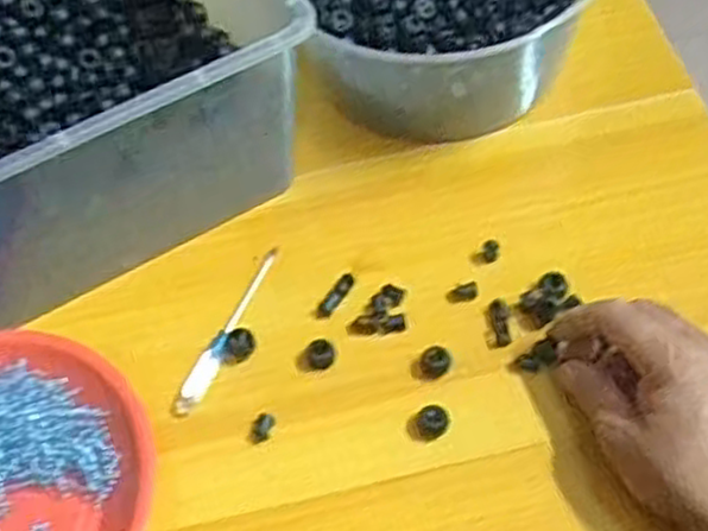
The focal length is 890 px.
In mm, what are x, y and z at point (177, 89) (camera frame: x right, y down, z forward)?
(-91, -91, 465)

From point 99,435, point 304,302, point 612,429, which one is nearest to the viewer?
point 612,429

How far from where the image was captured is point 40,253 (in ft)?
1.830

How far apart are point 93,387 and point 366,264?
0.599 feet

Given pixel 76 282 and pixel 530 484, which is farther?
pixel 76 282

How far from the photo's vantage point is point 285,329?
54.2 centimetres

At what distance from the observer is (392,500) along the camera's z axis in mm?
484

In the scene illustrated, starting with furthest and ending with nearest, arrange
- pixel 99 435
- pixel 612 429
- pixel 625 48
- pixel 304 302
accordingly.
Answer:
pixel 625 48
pixel 304 302
pixel 99 435
pixel 612 429

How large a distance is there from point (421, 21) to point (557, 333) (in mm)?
233

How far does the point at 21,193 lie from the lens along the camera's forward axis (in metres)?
0.545

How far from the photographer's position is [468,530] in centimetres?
47.0

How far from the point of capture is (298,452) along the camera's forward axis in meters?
0.500

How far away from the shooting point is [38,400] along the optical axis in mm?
512

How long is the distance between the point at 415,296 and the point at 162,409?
165mm

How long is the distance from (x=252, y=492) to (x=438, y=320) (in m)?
0.148

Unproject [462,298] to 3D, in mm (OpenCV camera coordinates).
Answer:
(66, 20, 542)

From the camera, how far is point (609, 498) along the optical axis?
0.458 m

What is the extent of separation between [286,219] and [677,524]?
30.5 centimetres

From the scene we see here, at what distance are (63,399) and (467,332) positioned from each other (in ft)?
0.779

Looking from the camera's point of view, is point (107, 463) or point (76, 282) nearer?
point (107, 463)

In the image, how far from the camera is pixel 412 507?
48.1 cm

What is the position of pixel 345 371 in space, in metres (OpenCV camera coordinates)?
(-0.005, 0.062, 0.523)

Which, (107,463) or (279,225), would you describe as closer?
(107,463)
